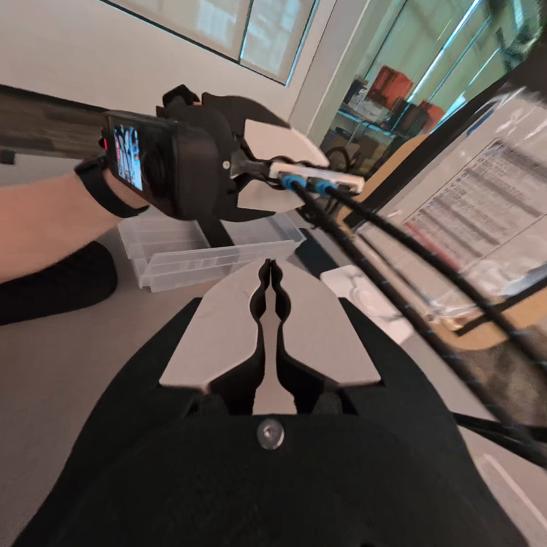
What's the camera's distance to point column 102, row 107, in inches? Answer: 82.8 inches.
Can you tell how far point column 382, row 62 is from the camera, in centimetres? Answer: 343.9 centimetres.
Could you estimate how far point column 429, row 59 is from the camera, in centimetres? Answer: 390.8 centimetres.
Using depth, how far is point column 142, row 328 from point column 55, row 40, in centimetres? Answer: 265.8 centimetres.
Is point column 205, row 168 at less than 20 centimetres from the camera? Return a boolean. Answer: True
